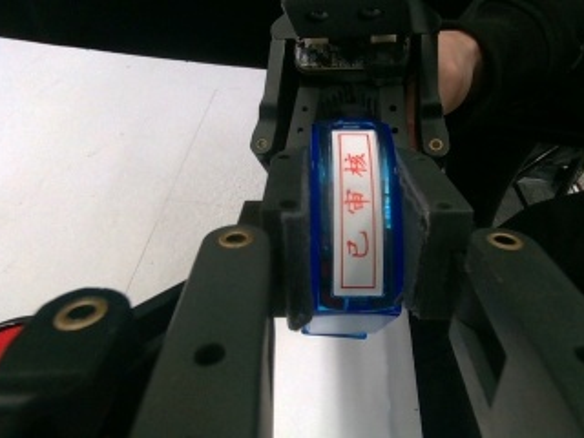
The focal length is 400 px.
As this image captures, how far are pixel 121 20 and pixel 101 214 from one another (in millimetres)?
463

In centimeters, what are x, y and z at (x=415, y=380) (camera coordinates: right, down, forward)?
(7.8, 10.2, 24.4)

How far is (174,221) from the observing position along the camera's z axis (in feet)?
1.073

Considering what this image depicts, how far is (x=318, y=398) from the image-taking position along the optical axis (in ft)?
0.765

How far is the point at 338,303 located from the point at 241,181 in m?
0.274

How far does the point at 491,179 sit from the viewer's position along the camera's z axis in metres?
0.407

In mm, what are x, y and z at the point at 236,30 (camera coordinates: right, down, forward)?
(-82, -284, 599)

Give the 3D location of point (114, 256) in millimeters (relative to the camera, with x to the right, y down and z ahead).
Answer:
(-130, 28, 300)

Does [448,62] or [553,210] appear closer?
[448,62]

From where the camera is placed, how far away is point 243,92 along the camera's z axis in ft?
1.557

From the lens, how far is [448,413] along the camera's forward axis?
231 millimetres

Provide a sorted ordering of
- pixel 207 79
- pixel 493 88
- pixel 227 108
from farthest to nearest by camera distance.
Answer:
pixel 207 79 → pixel 227 108 → pixel 493 88

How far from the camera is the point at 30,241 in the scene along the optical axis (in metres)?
0.306

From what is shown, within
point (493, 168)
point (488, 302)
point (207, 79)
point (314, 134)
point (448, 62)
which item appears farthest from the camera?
point (207, 79)

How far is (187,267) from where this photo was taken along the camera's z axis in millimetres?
296

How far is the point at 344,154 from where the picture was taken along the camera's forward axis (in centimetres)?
11.1

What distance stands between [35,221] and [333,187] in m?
0.300

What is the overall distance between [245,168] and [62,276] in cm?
17.2

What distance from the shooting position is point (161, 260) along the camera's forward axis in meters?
0.300

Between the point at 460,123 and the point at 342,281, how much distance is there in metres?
0.200

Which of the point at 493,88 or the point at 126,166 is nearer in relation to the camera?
the point at 493,88

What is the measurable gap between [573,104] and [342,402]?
0.307m

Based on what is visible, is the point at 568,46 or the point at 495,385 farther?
the point at 568,46
